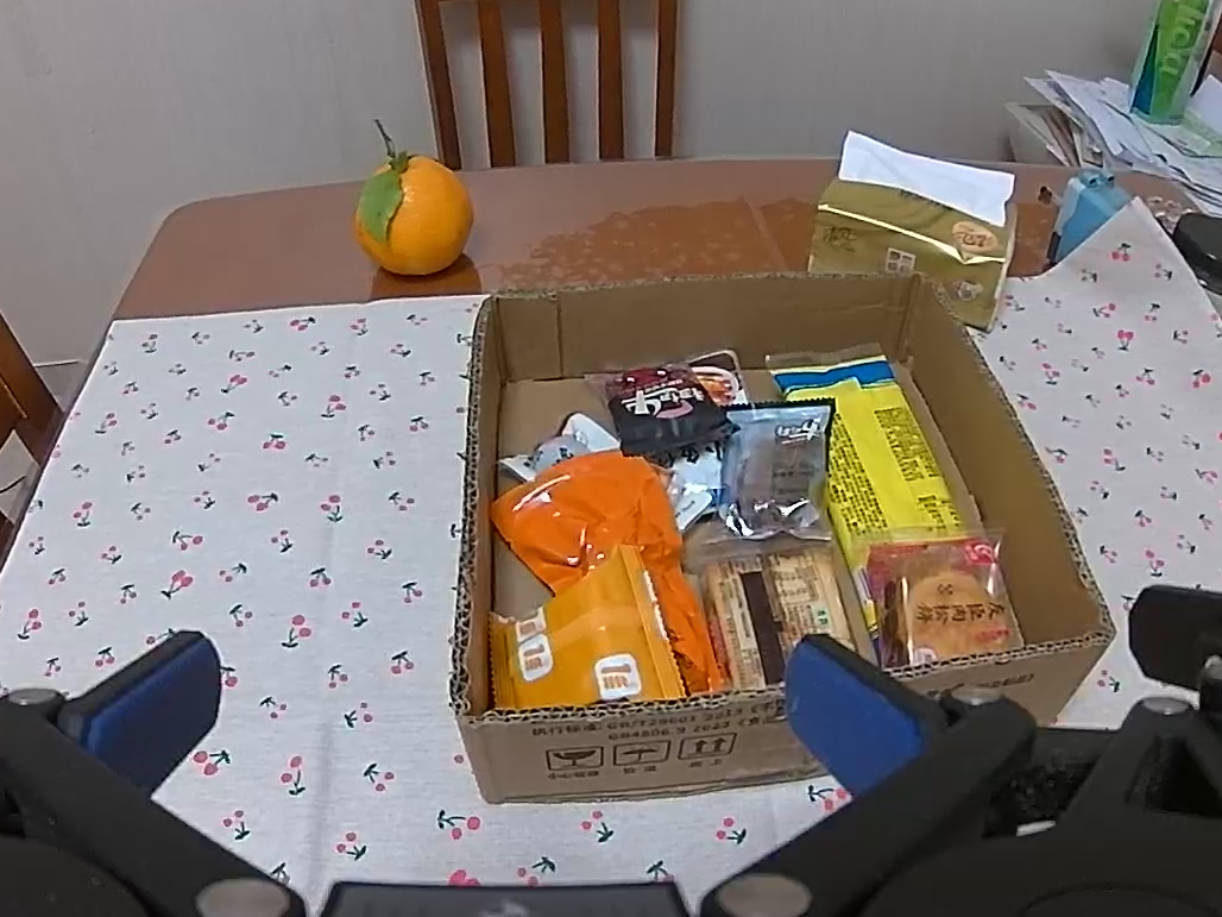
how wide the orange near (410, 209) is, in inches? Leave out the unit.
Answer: 3.0
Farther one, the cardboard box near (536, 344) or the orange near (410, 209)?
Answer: orange
